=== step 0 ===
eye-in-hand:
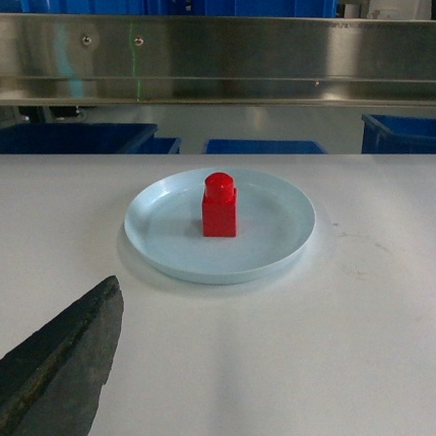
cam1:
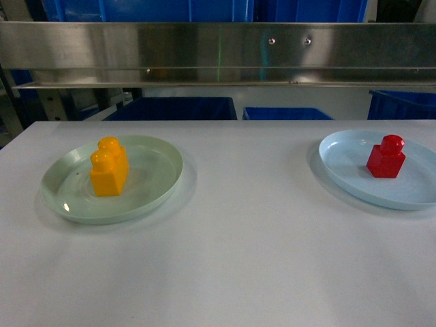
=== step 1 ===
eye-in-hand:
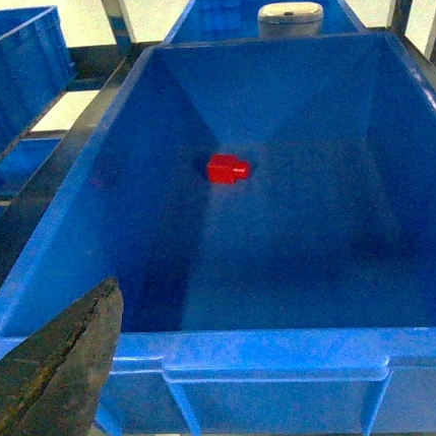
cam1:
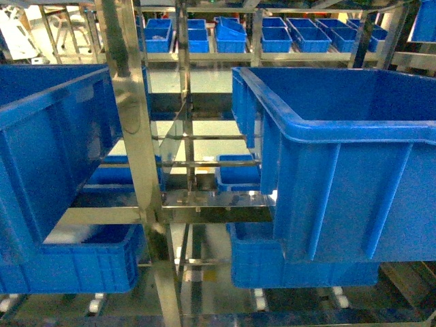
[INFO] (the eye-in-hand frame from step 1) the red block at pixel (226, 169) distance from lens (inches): 23.5
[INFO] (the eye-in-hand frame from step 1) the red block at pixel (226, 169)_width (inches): 2.5
